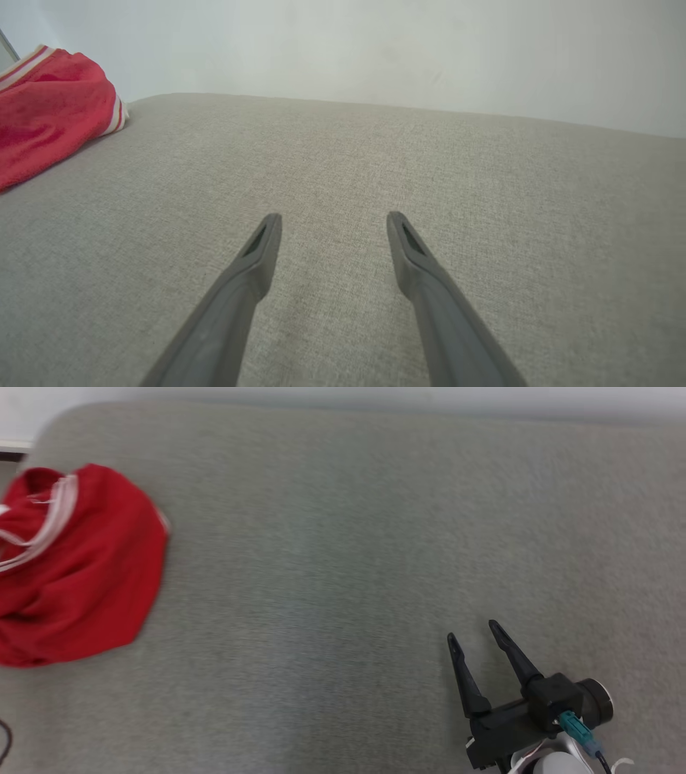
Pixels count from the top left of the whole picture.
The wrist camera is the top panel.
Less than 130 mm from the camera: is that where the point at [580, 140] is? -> no
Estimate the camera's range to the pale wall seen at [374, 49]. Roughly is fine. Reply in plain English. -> Roughly 462 mm from the viewpoint.
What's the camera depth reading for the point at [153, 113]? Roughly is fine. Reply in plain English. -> Approximately 371 mm.
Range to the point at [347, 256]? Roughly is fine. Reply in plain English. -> Estimated at 149 mm.
